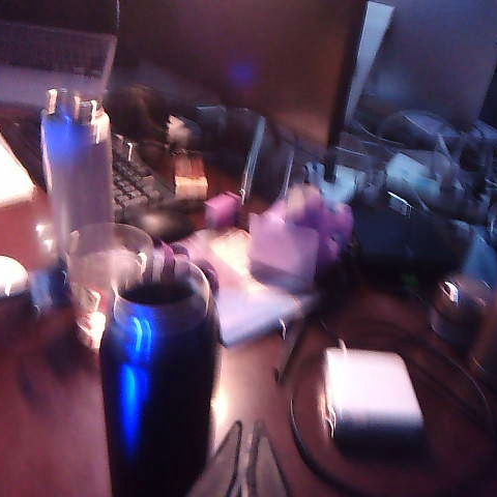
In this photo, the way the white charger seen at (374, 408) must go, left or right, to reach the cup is left.
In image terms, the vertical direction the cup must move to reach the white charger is down.
